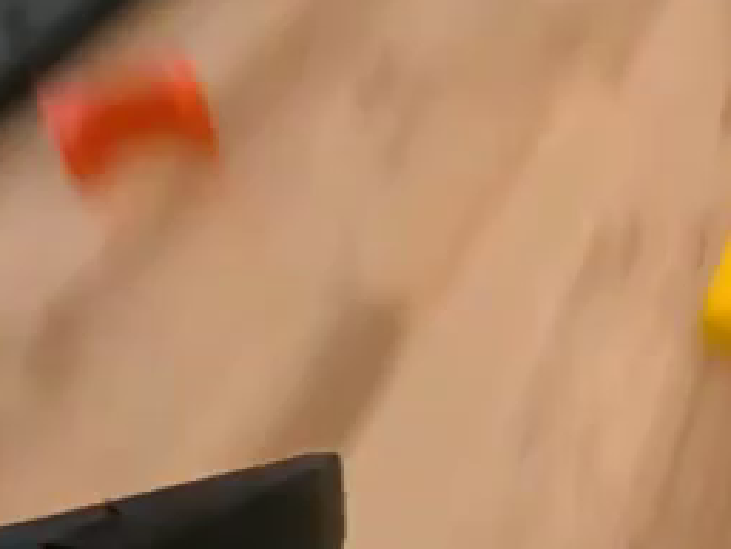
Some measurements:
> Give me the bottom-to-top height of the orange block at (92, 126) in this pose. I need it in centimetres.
3.2
